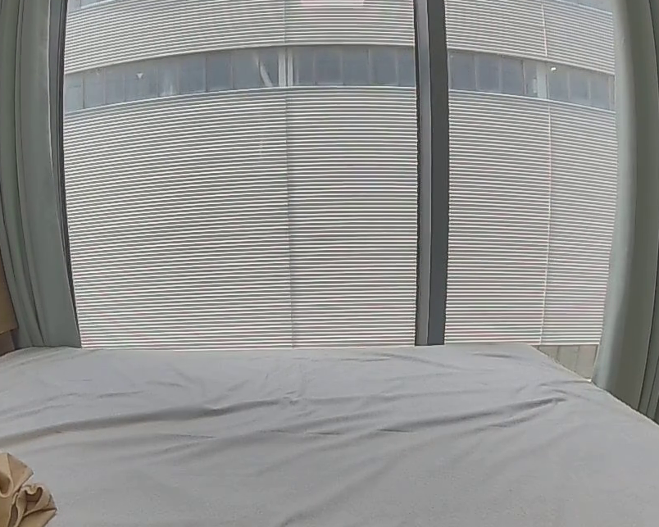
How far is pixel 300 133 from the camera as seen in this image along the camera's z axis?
5.141ft

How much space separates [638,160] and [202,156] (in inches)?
62.51

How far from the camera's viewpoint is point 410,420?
0.838 meters

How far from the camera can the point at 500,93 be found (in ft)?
4.886

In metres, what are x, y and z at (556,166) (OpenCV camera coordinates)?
(0.843, -0.385, 1.501)

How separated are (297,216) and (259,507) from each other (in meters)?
1.159

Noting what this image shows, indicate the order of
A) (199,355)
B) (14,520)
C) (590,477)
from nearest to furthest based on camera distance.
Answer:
(14,520), (590,477), (199,355)

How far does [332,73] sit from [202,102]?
491 mm

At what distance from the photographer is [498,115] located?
1.492m

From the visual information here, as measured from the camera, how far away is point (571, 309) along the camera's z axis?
1520mm

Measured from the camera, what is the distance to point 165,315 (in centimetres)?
155.7

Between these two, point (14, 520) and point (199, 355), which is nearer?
point (14, 520)

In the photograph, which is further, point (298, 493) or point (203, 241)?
point (203, 241)

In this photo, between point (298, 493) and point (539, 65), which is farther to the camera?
point (539, 65)

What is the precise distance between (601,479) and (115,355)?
4.695 feet

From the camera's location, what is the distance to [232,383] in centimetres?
106.9

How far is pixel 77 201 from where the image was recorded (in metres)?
1.530

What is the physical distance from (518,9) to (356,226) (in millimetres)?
1065

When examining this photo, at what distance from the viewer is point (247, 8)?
5.056 ft

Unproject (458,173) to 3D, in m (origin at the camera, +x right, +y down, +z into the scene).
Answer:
(0.454, -0.327, 1.496)

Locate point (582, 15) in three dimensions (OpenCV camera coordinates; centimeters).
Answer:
(99.8, -102.9, 148.6)

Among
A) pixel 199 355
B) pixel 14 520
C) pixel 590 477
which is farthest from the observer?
pixel 199 355

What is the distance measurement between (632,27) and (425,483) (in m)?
1.756
